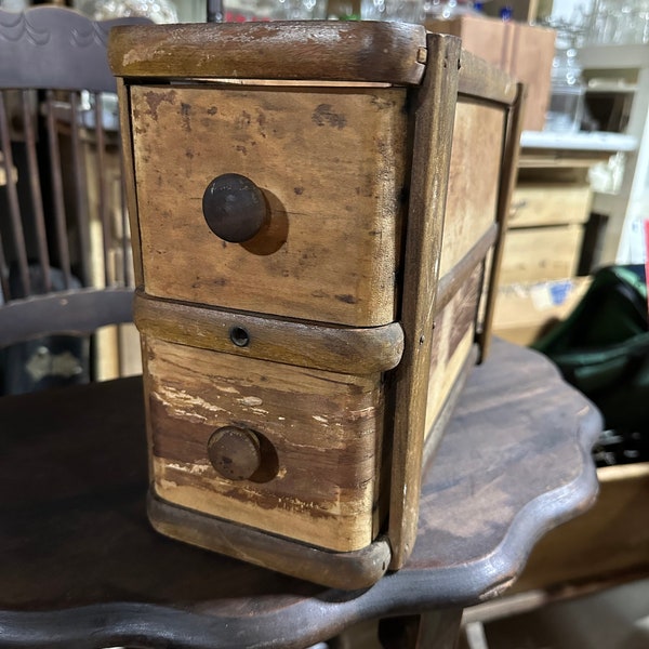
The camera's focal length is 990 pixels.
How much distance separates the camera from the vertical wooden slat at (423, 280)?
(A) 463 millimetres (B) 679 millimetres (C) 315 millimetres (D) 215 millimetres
(A) 463 millimetres
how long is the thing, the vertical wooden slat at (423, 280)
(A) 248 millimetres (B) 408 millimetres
(A) 248 millimetres
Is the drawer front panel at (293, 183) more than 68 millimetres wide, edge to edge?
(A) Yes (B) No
(A) Yes
